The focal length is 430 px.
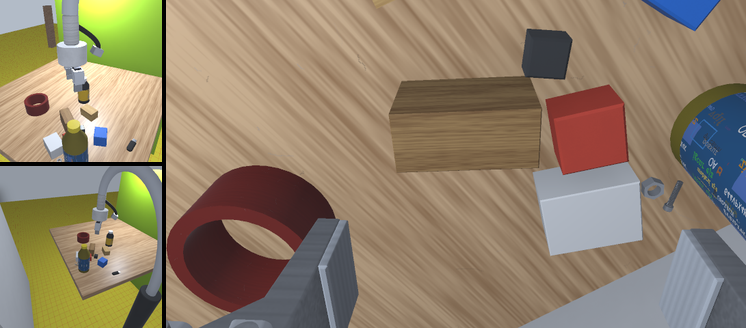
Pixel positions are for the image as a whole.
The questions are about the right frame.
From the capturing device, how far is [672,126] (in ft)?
0.915

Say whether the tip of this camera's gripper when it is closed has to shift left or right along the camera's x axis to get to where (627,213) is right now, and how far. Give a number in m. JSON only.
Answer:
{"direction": "right", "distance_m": 0.094}

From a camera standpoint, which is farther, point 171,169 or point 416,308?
point 416,308

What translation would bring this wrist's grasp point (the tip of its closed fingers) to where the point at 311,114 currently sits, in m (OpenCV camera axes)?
(-0.106, -0.056, 0.174)

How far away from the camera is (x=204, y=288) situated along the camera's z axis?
0.963 feet

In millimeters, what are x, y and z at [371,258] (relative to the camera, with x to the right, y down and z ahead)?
(-67, 74, 340)

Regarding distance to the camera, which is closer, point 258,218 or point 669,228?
point 258,218

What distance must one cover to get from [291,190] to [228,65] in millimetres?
86

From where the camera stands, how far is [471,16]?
0.247 meters

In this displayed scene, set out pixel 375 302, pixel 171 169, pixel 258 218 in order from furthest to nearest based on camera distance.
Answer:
pixel 375 302 > pixel 171 169 > pixel 258 218

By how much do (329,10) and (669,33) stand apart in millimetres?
195

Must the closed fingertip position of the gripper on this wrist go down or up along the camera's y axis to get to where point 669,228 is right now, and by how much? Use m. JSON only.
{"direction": "down", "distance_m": 0.023}

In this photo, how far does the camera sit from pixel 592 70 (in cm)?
26.2

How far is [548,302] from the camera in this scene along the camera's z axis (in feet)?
1.183

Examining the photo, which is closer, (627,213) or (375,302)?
(627,213)

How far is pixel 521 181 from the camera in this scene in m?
0.302

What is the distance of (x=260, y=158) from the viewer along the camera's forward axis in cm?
29.8

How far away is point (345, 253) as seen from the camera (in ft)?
0.330

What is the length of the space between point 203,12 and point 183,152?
10.1 cm

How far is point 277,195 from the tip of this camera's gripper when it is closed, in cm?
21.4

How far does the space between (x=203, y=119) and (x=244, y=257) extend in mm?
112

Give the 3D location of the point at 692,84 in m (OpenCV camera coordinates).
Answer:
(0.144, -0.048, 0.265)

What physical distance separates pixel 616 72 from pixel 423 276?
0.209m

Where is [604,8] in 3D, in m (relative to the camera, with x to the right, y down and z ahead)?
(0.083, -0.087, 0.244)

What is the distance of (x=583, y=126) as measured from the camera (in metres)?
0.245

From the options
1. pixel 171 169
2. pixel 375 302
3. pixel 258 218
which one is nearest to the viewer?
pixel 258 218

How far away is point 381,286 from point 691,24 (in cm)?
28.3
